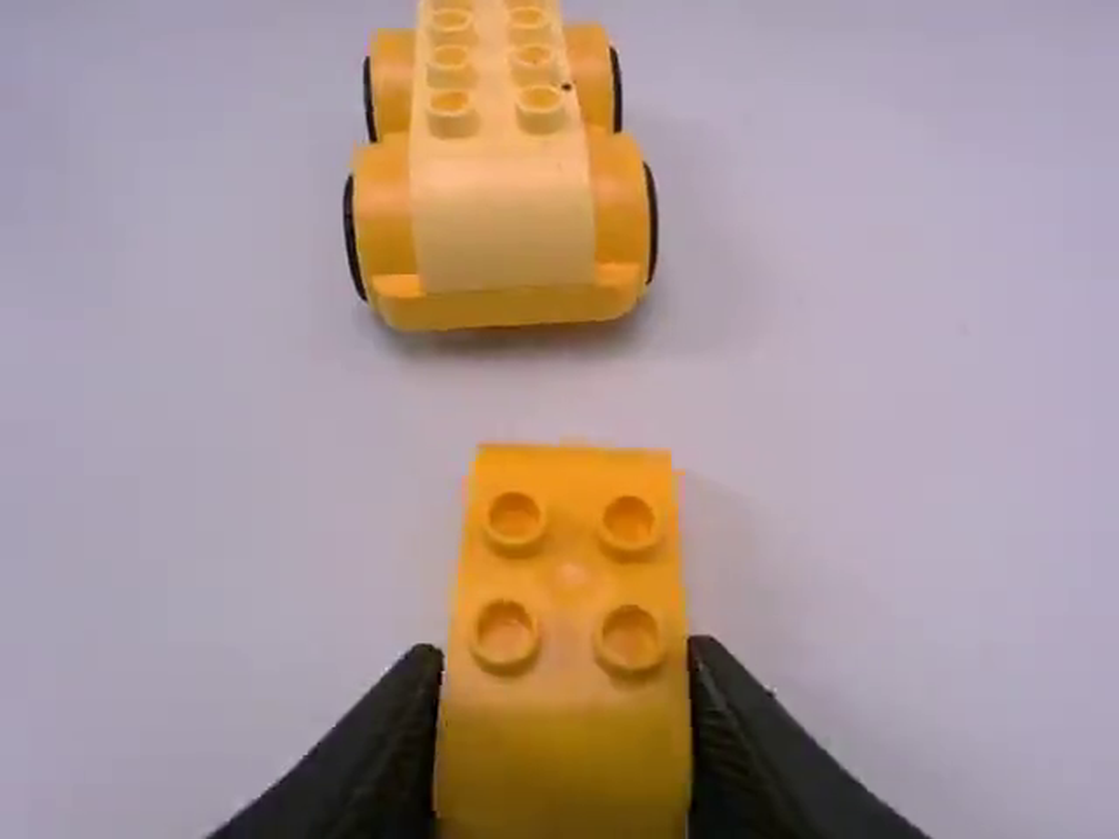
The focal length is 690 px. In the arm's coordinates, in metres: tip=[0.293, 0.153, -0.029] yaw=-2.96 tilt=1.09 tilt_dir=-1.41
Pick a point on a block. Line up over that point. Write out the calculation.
Block: at (569, 567)
Spot straight below the gripper: (566, 678)
Error right in the picture ~ 0.000 m
Error up in the picture ~ 0.010 m
Picture right, in the arm's axes = (cos(yaw), sin(yaw)) = (cos(-2.96), sin(-2.96)) = (-0.984, -0.181)
Picture up, in the arm's axes = (-sin(yaw), cos(yaw)) = (0.181, -0.984)
Move = error right * picture right + error up * picture up = 0.000 * (-0.984, -0.181) + 0.010 * (0.181, -0.984) = (0.002, -0.010) m
New position = tip + move = (0.293, 0.153) + (0.002, -0.010) = (0.295, 0.143) m
Distance to move = sqrt(0.002**2 + (-0.010)**2) = 0.010 m
Already lined up (within 0.02 m)? 0.010 < 0.02, so yes
